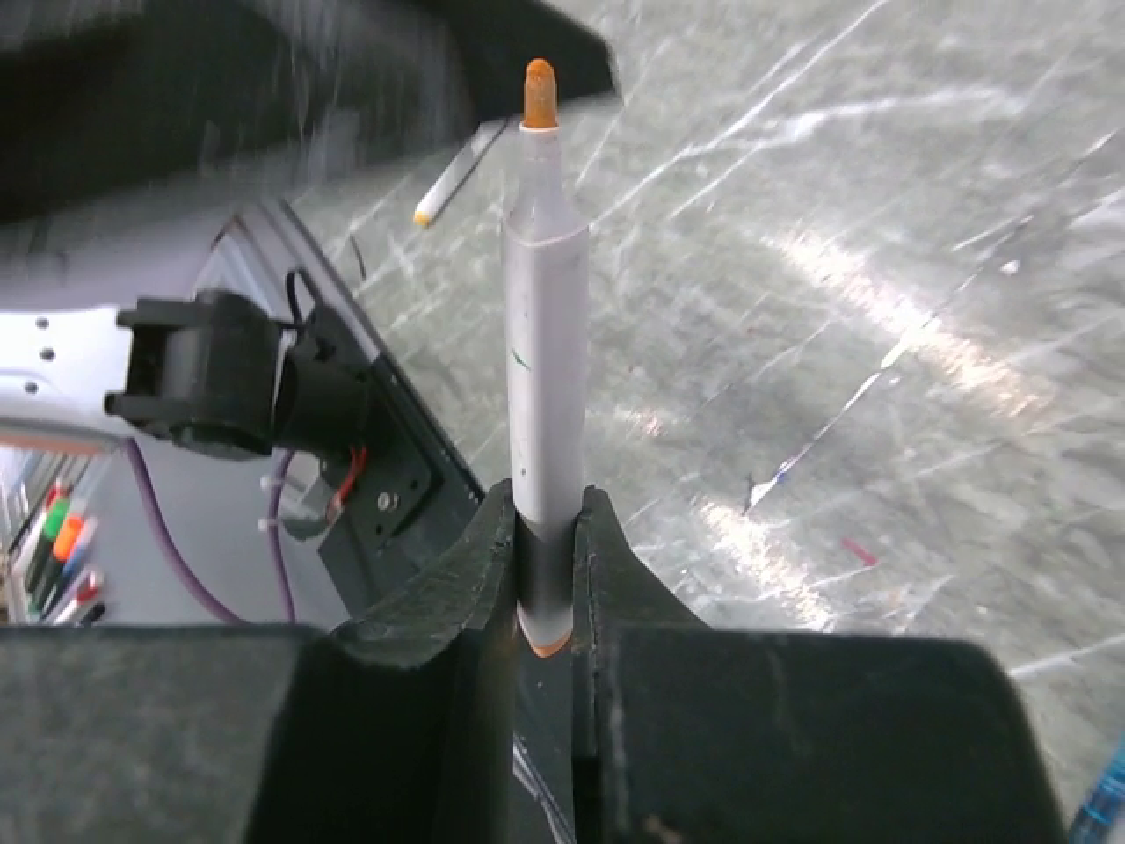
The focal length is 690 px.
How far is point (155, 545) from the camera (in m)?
0.616
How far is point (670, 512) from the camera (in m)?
0.341
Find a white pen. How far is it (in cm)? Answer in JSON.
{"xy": [443, 194], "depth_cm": 47.8}
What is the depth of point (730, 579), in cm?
31.8
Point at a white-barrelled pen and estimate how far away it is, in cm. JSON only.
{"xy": [545, 229], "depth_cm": 9.3}
